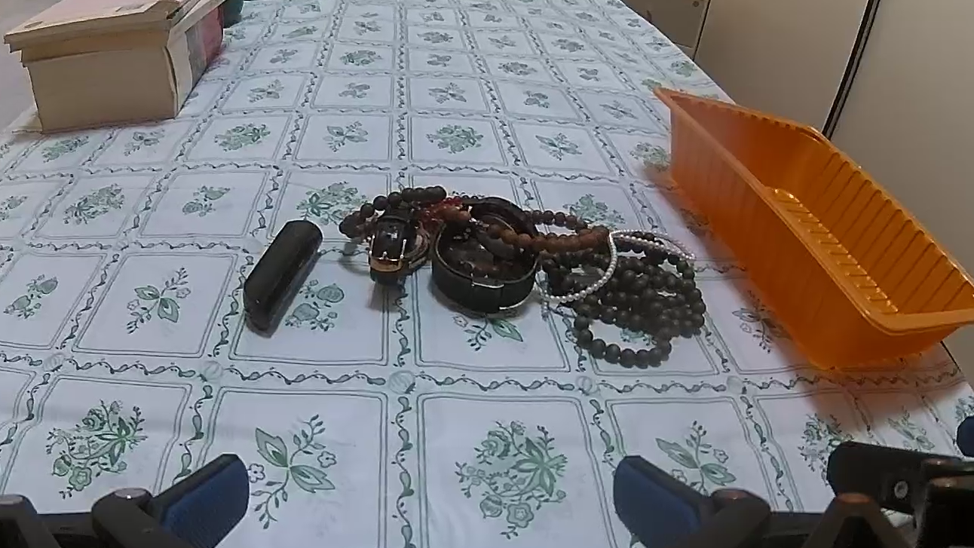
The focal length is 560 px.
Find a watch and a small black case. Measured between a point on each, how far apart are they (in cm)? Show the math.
Watch: pixel (393, 246), depth ~ 26.8 cm
Small black case: pixel (281, 278), depth ~ 27.6 cm
Offset in the image plane ~ 5.9 cm
Depth offset = 27.6 - 26.8 = 0.8 cm
Total distance = sqrt(offset in the image plane**2 + depth offset**2) = sqrt(5.9**2 + 0.8**2) = 6.0 cm
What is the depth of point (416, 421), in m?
0.24
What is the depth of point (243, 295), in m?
0.27
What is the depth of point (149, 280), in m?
0.29
